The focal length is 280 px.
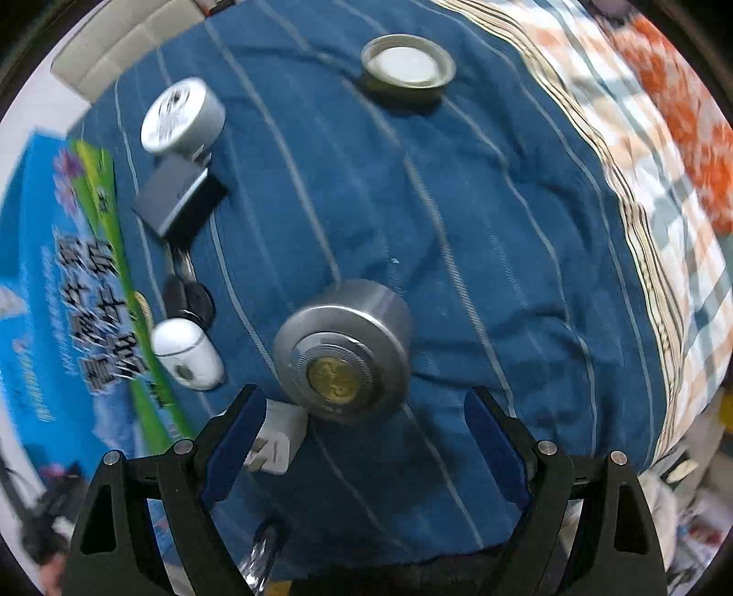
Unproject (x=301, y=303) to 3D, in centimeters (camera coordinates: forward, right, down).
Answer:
(15.3, -3.5, -0.3)

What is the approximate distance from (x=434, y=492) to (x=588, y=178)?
0.783 feet

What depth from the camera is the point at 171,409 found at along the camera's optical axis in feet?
0.55

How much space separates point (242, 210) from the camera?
15.2 cm

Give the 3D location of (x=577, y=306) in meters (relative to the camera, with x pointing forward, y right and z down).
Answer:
(0.138, 0.131, -0.002)

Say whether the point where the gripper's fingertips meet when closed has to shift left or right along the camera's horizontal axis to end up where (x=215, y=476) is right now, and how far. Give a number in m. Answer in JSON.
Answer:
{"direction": "left", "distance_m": 0.041}

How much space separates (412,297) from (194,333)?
0.437ft

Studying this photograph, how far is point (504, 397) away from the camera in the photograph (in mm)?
150

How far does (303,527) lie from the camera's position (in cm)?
17.3

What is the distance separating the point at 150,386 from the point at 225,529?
14.9 centimetres

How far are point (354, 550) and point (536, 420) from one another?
0.18m

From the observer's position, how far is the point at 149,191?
14.1cm

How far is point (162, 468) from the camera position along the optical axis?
51 millimetres

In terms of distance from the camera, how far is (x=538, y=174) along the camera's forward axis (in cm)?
13.8

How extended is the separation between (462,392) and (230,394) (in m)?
0.15

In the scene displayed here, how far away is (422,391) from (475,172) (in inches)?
5.18

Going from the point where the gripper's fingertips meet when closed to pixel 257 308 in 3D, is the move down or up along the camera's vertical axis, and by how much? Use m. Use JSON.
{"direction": "up", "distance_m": 0.036}

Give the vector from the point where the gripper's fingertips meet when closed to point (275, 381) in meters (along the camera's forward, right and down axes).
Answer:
(0.032, -0.056, 0.008)

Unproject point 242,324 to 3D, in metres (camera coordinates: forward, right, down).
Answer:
(0.158, -0.073, 0.010)

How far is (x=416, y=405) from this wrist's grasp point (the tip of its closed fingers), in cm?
4.5

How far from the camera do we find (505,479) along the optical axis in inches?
2.58

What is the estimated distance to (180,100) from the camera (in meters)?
0.13
